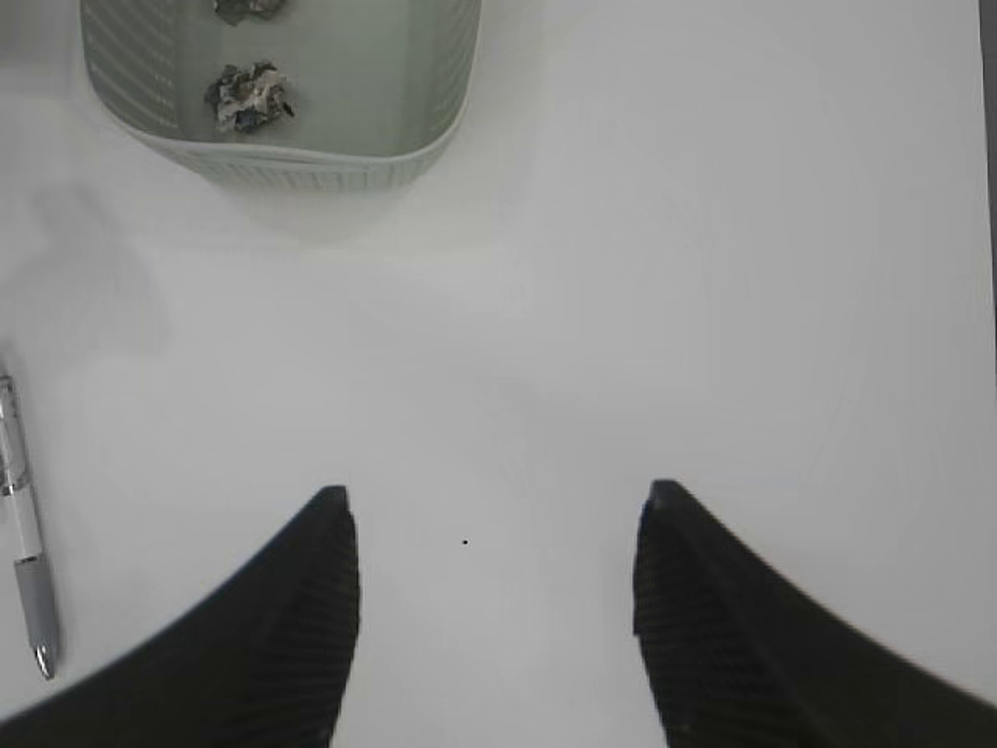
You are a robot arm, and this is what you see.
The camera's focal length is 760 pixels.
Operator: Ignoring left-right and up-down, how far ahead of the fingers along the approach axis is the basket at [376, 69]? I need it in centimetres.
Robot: 32.2cm
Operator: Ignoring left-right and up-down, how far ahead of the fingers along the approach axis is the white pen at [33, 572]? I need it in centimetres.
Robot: 18.0cm
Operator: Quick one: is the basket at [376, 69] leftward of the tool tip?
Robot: yes
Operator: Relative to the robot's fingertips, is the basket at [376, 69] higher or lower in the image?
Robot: higher
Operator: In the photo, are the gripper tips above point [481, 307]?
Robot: no
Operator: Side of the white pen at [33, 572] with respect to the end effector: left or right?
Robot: left
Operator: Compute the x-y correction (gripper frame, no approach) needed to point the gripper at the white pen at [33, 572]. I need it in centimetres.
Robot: 20.5cm left; 16.5cm down
